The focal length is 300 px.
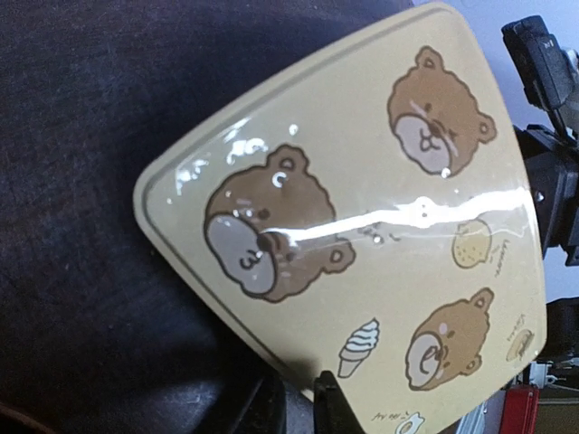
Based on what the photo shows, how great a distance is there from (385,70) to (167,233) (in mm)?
75

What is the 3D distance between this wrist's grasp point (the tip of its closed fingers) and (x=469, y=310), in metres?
0.07

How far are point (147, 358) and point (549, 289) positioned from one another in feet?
2.38

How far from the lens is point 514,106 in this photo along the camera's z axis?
16.10 inches

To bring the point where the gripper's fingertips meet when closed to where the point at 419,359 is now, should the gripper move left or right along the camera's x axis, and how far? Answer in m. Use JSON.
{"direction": "right", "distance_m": 0.046}

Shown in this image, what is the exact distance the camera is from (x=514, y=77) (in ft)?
1.28

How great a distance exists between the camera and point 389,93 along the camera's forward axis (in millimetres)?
78

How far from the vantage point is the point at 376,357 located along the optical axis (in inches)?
3.88

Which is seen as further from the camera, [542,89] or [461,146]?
[542,89]

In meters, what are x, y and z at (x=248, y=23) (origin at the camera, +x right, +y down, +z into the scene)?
(-0.023, -0.096, 0.121)

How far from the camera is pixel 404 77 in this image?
3.06 inches

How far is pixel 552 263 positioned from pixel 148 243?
27.46 inches

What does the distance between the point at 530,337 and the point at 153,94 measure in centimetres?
20.0

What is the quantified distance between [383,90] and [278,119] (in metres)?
0.03

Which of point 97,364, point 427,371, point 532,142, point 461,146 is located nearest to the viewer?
point 97,364

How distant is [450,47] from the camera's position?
0.08 m

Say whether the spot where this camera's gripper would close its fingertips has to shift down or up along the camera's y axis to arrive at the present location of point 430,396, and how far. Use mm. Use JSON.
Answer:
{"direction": "down", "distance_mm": 23}

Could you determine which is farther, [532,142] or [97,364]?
[532,142]

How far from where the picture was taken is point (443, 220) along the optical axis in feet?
0.30

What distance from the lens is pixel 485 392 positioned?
0.406 ft

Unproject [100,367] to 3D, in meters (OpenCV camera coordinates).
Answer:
(-0.053, 0.038, 0.064)

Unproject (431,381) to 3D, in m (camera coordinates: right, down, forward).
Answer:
(0.057, 0.066, 0.109)

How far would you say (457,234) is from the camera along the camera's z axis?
0.09 m

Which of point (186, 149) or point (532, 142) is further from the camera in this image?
point (532, 142)

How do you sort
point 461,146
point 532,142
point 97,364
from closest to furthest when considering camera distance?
point 97,364
point 461,146
point 532,142

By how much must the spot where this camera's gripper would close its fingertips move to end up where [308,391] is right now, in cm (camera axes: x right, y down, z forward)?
(0.3, 0.5, 0.3)

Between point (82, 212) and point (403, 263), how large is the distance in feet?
0.31
